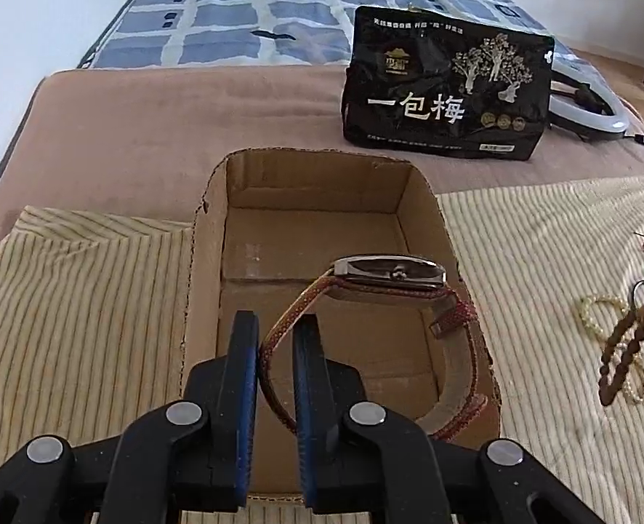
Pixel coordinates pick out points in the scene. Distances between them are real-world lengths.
The distance separating the spot at pixel (523, 215) and the spot at pixel (509, 246) is roughly 5.3 centimetres.
The distance separating the spot at pixel (200, 37) and the spot at pixel (562, 213) is roughly 59.9 centimetres.
The distance separating the spot at pixel (191, 208) and the spot at pixel (404, 185) is roughly 19.0 centimetres.
For the spot at pixel (133, 41) versus the spot at pixel (404, 185), closer to the camera is the spot at pixel (404, 185).
